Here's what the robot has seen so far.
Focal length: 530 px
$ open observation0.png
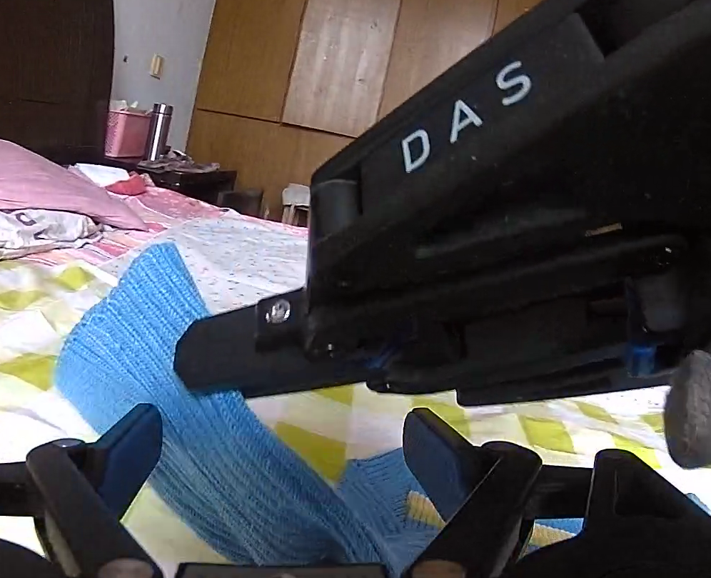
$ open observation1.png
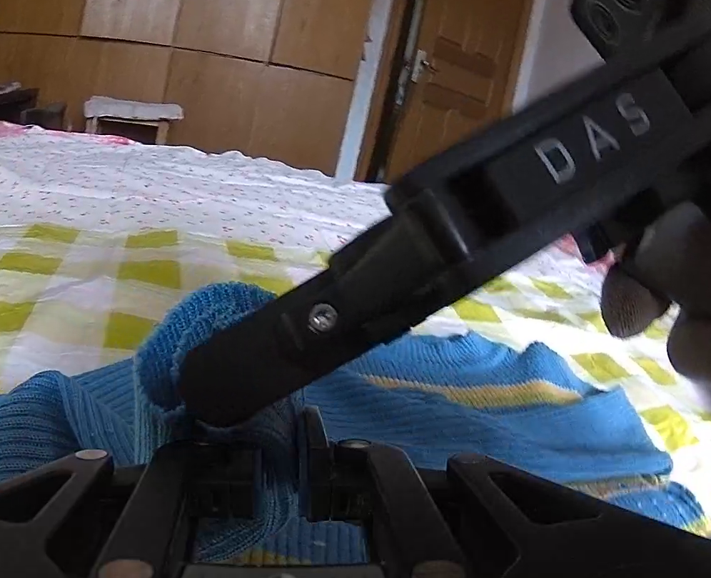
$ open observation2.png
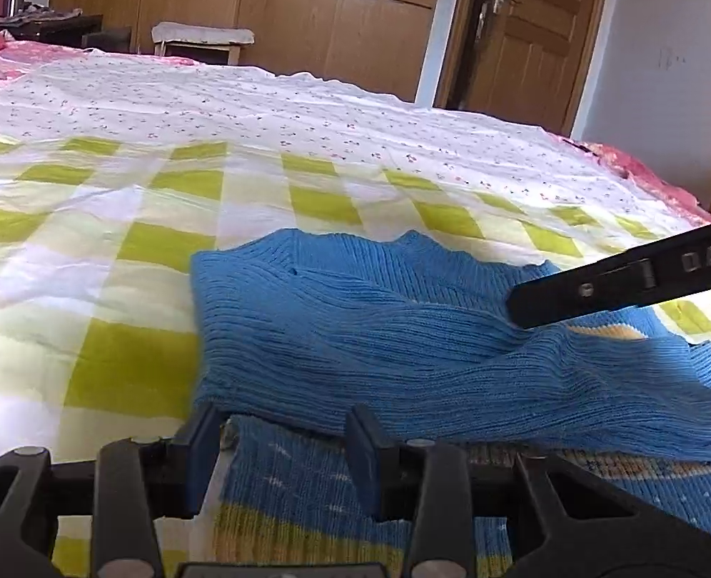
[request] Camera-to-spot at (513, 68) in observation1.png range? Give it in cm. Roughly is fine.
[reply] Somewhere near 306 centimetres.
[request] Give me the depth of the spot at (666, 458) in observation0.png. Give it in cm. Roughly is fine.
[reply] The spot at (666, 458) in observation0.png sits about 48 centimetres away.
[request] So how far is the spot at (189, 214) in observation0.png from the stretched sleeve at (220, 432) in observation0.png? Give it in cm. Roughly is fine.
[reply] It comes to 114 centimetres.
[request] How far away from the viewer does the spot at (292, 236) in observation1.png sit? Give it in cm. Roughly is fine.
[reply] The camera is 69 centimetres from the spot at (292, 236) in observation1.png.
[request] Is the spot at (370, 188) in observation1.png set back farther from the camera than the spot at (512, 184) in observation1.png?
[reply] yes
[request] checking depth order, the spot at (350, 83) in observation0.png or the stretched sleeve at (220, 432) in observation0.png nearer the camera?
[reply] The stretched sleeve at (220, 432) in observation0.png is the nearer one.
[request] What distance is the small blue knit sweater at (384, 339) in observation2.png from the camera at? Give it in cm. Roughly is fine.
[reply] It's 25 centimetres away.
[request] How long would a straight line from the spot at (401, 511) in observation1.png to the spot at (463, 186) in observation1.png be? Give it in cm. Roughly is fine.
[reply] It's about 6 centimetres.
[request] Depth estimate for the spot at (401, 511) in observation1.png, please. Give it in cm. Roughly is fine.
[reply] Depth: 8 centimetres.
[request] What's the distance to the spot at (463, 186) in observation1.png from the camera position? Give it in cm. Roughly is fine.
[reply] About 9 centimetres.
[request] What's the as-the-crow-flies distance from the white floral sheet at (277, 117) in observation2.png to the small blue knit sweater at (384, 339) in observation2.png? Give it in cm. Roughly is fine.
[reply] Close to 53 centimetres.
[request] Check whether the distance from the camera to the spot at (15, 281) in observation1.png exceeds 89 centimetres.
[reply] no
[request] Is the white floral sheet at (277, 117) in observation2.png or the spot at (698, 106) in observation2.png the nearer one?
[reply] The white floral sheet at (277, 117) in observation2.png is nearer the lens.
